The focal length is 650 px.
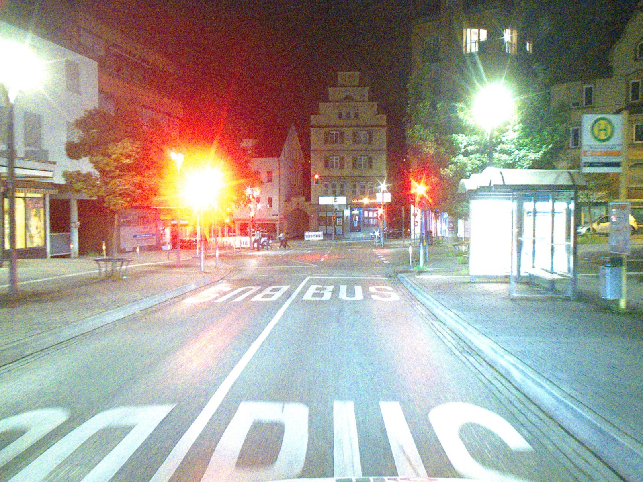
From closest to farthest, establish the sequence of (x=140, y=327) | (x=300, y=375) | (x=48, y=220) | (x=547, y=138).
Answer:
(x=300, y=375) < (x=140, y=327) < (x=547, y=138) < (x=48, y=220)

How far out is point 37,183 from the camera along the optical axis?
30.3 meters

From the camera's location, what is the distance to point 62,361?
826cm

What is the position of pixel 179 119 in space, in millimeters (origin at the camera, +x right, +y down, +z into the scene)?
(-10539, -8632, 48719)

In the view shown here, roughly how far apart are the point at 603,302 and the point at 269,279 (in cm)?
1128

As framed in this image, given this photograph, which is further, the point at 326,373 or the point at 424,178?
the point at 424,178

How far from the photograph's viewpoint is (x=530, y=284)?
1634 cm

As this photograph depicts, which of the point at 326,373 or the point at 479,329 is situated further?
the point at 479,329

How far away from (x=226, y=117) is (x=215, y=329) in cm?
4517

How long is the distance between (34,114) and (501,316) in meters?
25.9

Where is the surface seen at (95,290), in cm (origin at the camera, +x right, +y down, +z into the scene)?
(-563, 118, 1653)

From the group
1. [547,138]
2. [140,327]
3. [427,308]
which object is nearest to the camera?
[140,327]

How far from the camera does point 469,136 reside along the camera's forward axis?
67.8 feet

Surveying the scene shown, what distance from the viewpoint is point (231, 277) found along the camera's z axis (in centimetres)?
2289

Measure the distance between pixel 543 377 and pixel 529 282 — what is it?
12.0 m

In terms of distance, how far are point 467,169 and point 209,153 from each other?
113ft

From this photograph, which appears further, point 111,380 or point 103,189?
point 103,189

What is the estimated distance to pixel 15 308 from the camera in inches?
513

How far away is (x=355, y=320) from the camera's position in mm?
11163

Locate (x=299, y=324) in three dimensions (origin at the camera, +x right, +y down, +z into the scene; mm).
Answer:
(-359, 1305, 10697)

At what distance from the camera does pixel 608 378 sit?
598cm

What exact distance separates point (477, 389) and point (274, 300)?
8.71m

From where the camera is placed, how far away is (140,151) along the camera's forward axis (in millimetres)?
19804
